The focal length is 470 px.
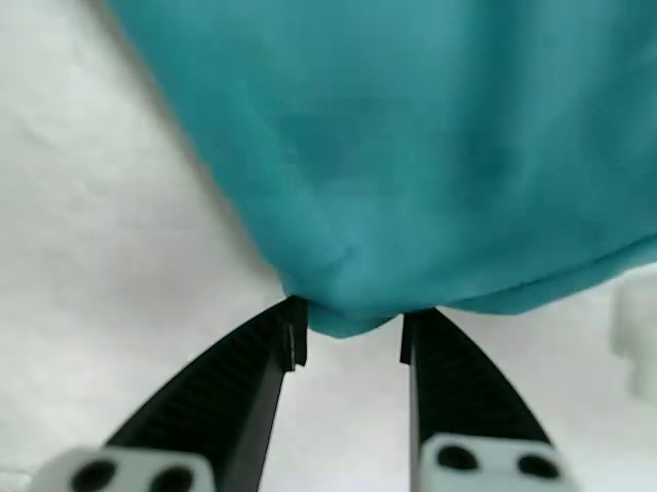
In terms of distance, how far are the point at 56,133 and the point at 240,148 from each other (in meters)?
0.048

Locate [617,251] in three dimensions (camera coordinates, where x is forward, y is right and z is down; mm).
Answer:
(133, 85, 3)

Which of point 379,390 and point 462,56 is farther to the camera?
point 379,390

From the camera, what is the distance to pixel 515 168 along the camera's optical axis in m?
0.124

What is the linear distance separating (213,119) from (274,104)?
15 mm

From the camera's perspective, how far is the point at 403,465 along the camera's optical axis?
0.584 feet

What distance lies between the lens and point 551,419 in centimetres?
16.8

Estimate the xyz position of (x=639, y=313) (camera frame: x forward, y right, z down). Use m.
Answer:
(0.145, 0.100, 0.023)

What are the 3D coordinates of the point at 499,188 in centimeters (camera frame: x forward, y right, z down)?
(12.6, 4.9, -1.4)

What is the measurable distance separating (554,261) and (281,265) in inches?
3.08

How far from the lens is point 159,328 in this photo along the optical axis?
0.148 m

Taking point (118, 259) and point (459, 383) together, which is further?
point (118, 259)

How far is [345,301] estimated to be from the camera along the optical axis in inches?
5.33

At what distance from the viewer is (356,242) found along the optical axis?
0.432 ft

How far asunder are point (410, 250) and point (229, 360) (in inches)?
2.36

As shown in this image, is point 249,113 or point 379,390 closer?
point 249,113

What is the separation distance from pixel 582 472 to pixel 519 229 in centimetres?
11.5

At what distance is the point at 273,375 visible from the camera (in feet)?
0.354

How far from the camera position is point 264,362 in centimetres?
10.3

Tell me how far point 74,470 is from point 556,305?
0.133 meters

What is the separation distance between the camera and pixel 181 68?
108 mm
